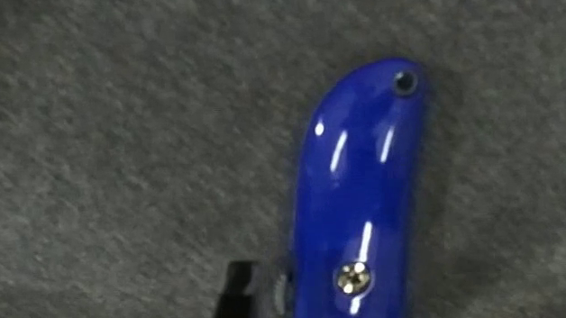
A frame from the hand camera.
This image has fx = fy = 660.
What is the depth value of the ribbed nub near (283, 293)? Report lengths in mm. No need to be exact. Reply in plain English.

It's about 190 millimetres away.

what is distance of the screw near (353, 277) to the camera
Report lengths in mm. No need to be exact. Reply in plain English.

Its depth is about 178 millimetres.

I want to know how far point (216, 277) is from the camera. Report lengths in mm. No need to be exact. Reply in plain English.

It's about 192 millimetres away.

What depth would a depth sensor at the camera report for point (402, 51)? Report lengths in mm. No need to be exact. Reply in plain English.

I'd say 174 millimetres.

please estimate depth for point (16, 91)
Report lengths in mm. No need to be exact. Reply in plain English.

I'd say 177 millimetres.

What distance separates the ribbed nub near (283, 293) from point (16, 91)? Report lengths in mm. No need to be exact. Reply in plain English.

They're about 90 millimetres apart.

